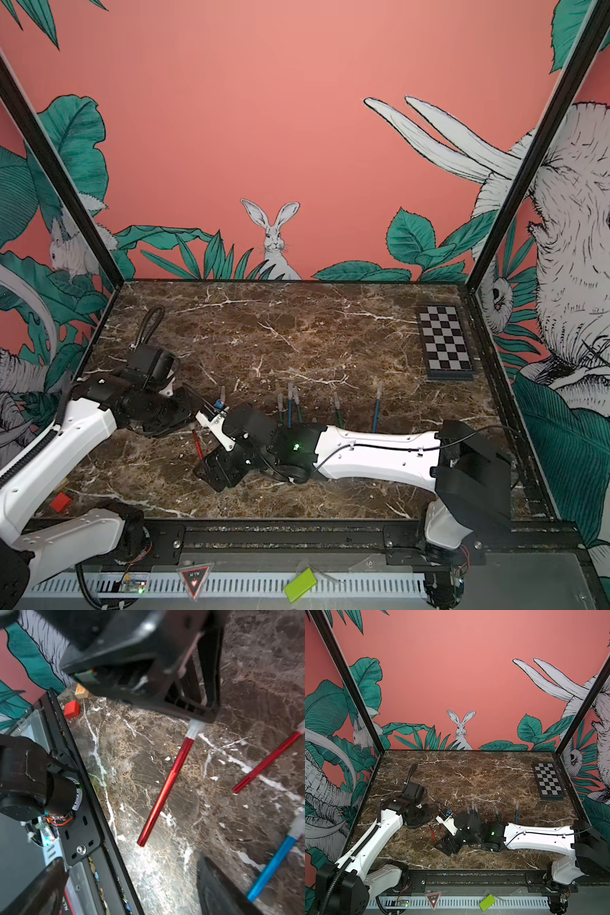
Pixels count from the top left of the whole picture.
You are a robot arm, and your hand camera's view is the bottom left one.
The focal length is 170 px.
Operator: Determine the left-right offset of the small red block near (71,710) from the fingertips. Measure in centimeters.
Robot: left by 13.0
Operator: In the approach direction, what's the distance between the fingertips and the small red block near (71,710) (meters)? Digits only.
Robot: 0.326
